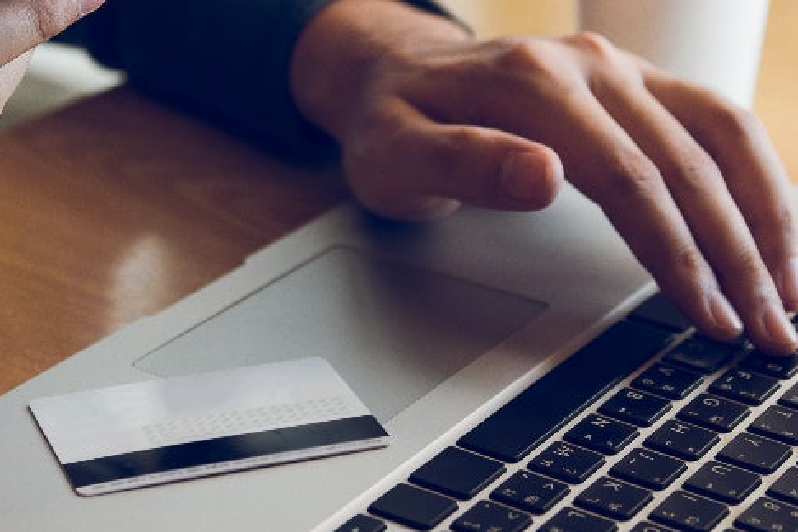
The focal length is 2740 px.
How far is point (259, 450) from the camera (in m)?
0.71
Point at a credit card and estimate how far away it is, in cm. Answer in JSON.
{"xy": [204, 425], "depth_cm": 72.4}
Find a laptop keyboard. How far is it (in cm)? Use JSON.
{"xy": [658, 494], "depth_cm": 68.7}
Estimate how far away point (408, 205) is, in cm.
86.8
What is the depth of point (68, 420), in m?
0.73
